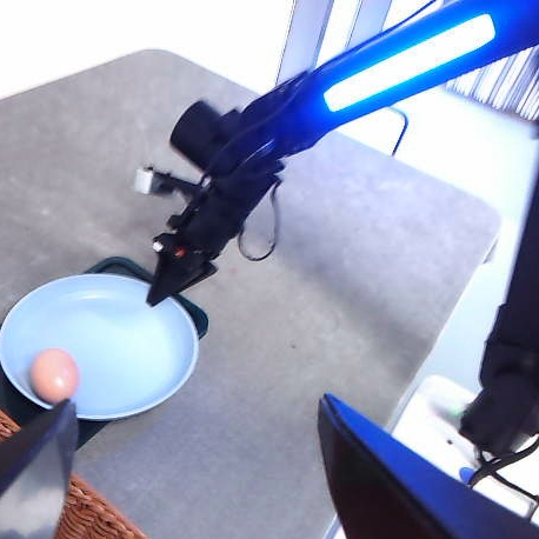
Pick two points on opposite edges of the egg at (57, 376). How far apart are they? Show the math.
Actual size: about 4.6 cm
Opposite edges: (30, 376), (78, 376)
Size in the image = 78 - 30 = 48 px
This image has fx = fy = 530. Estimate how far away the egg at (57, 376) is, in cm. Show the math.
Distance from the camera = focal length * actual size / size in the image = 530 * 4.6 / 48 = 50.8 cm
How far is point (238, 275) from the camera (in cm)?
70.3
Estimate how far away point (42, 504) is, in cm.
10.2
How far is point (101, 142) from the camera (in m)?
0.874
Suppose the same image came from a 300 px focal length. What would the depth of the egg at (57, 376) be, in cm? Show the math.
Distance from the camera = focal length * actual size / size in the image = 300 * 4.6 / 48 = 28.8 cm
